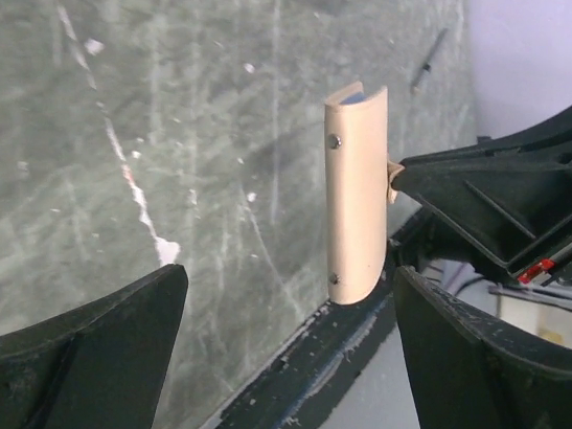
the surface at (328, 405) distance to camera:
409 mm
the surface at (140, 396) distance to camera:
112 mm
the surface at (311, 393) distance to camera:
385 mm
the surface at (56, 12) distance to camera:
210 mm
